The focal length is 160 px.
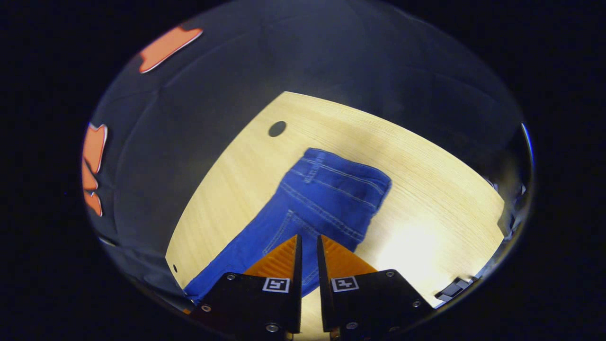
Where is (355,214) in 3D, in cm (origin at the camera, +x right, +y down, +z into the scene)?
(8.7, 7.8, 23.9)

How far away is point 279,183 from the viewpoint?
338 mm

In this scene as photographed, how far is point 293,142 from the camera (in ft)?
1.237

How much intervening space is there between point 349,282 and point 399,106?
784mm

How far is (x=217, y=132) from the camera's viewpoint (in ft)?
1.444

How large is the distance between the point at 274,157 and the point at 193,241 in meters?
0.467

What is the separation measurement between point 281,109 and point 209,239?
1.757ft

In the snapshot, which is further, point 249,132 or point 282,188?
point 249,132

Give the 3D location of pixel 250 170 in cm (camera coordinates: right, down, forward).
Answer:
(-14.6, -1.1, 39.7)

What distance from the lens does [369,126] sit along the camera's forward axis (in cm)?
31.1

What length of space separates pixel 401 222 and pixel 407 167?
0.379 feet

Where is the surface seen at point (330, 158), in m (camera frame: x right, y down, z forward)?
(0.054, -0.035, 0.302)

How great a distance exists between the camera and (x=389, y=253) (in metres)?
0.190

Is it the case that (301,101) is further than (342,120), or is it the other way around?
(301,101)

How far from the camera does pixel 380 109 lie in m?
0.587

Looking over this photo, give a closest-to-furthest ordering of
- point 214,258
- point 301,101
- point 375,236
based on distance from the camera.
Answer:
point 375,236, point 214,258, point 301,101

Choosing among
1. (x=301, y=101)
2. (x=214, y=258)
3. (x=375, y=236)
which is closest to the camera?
(x=375, y=236)

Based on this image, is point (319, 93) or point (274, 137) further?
point (319, 93)

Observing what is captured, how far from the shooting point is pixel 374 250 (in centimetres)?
20.3

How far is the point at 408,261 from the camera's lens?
0.166 m

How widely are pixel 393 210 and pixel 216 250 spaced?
0.456m

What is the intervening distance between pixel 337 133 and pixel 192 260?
2.259ft

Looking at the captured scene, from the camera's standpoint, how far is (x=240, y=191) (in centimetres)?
38.0
